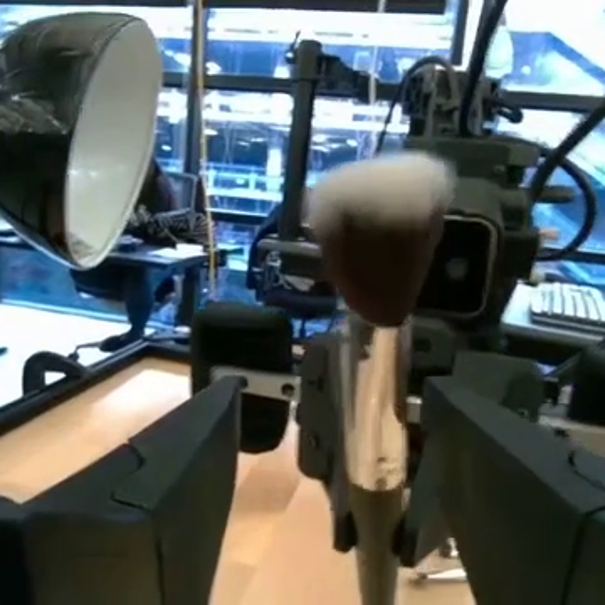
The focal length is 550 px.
If the robot grabbed at the view's centre and missed the black desk lamp near (34, 106), which way should the next attempt move, right or left?

left

With only the camera's flash lighting them and equally reflective surfaces, which should I tell someone will look brighter, the brush near (380, 199) or the black desk lamp near (34, 106)?

the brush

If the black desk lamp near (34, 106) shifted slightly right in the frame, would the horizontal distance between the black desk lamp near (34, 106) and the brush near (380, 199) shrink?

yes

Sweeping your gaze up the frame from its lower edge, which would you notice first, the black desk lamp near (34, 106) or the brush near (380, 199)?

the brush

